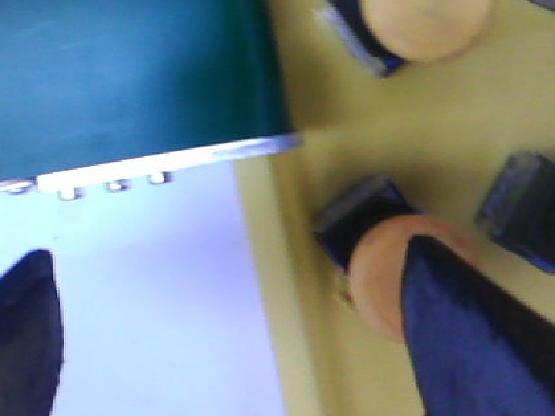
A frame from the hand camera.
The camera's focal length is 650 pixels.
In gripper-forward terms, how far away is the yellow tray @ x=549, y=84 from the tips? 15.6 centimeters forward.
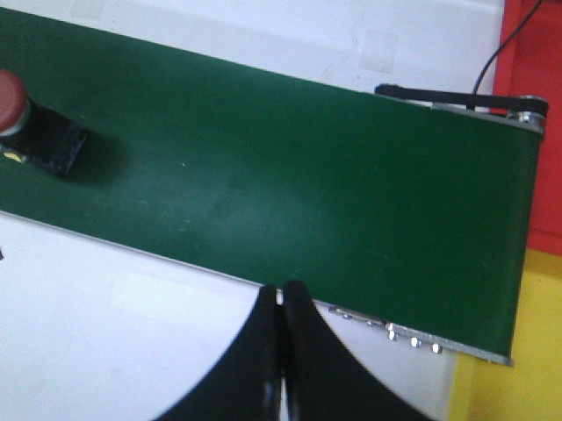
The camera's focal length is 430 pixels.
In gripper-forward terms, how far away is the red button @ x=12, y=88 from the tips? 15.9 centimeters forward.
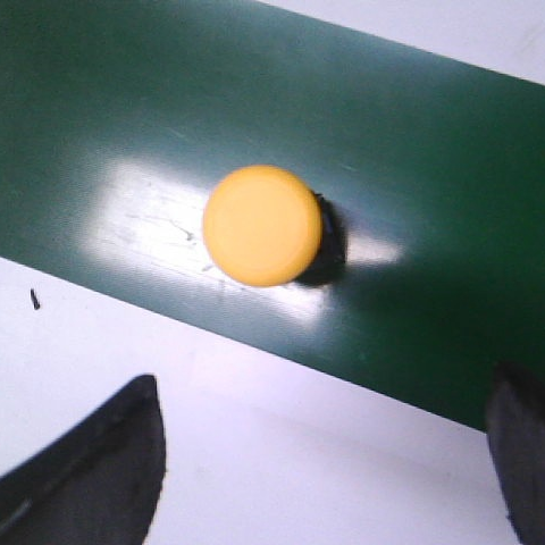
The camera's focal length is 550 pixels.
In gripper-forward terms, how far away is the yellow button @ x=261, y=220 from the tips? 2.4 centimeters forward.
